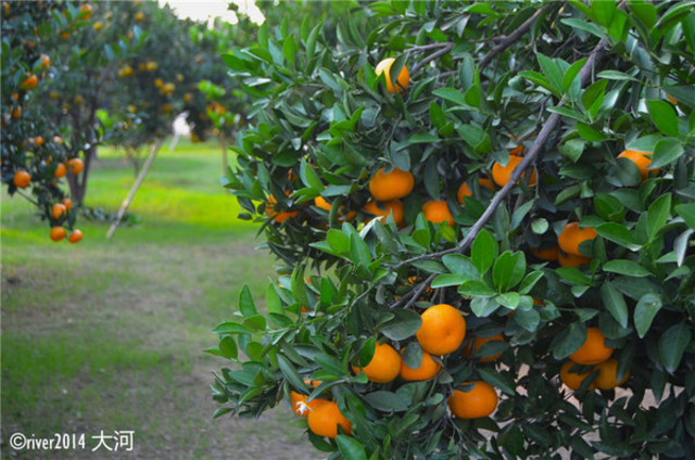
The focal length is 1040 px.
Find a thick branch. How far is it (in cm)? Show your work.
Location: (517, 169)
Opposite edges: (395, 269), (606, 41)
Size in pixels = √((606 − 395)² + (269 − 41)²) = 311 px
True size ≈ 42.6 cm
Depth = focal length × true size / size in pixels = 1040 × 42.6 / 311 = 142.5 cm
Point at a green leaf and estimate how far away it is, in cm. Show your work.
Location: (618, 234)
Opposite edges: (598, 226), (641, 246)
Size in pixels = √((641 − 598)² + (246 − 226)²) = 47 px
True size ≈ 5.9 cm
Depth = focal length × true size / size in pixels = 1040 × 5.9 / 47 = 130.6 cm
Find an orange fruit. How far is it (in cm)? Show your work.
Location: (441, 330)
Opposite edges: (430, 353), (452, 307)
Size in pixels = √((452 − 430)² + (353 − 307)²) = 51 px
True size ≈ 6.5 cm
Depth = focal length × true size / size in pixels = 1040 × 6.5 / 51 = 132.5 cm
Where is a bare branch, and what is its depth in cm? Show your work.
Location: (510, 38)
Opposite edges: (479, 66), (544, 9)
Size in pixels = √((544 − 479)² + (66 − 9)²) = 86 px
True size ≈ 13.3 cm
Depth = focal length × true size / size in pixels = 1040 × 13.3 / 86 = 160.8 cm
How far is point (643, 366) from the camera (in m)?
1.482
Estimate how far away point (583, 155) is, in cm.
141.0
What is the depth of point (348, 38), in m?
1.769
